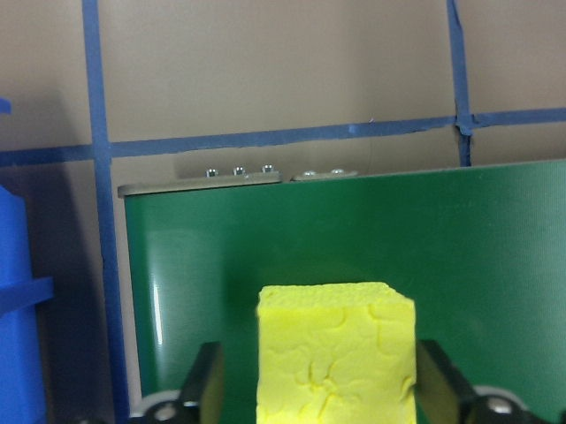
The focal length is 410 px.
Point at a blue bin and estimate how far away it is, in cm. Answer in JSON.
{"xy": [22, 397], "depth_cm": 21.8}
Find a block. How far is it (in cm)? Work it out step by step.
Pixel: (337, 342)
Edge pixels: (259, 353), (414, 353)
Apparent size = 414 - 259 = 155 px
True size ≈ 5.4 cm
Depth = focal length * true size / apparent size = 410 * 5.4 / 155 = 14.3 cm
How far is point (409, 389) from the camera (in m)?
0.142
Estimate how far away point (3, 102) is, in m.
0.224
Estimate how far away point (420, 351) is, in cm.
13.9
